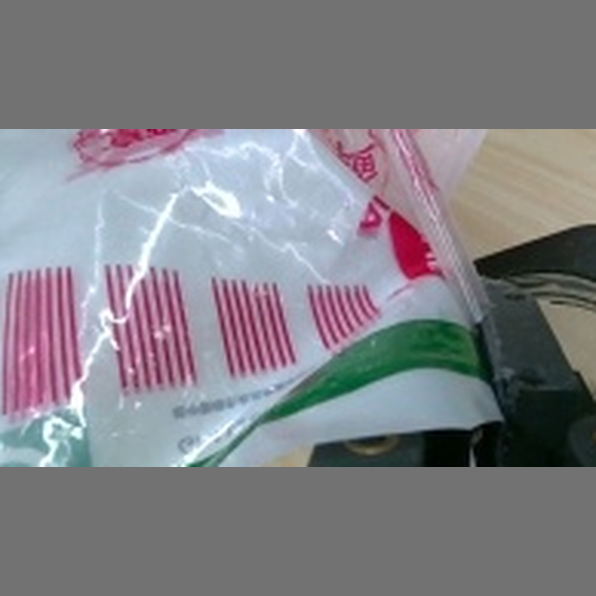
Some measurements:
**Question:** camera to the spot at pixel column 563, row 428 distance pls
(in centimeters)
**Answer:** 7.3

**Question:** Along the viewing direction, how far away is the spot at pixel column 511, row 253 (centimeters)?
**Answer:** 15.6

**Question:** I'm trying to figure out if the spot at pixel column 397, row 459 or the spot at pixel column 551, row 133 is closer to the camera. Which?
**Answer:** spot at pixel column 397, row 459

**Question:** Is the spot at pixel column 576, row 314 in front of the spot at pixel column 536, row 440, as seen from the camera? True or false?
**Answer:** False

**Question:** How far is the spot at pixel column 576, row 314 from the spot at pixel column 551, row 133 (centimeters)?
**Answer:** 16.2

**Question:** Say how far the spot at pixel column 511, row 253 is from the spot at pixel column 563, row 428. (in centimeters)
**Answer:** 9.0

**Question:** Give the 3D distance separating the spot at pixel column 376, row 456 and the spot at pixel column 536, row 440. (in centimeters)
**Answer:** 1.9

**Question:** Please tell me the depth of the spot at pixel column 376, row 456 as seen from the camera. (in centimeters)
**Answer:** 6.9

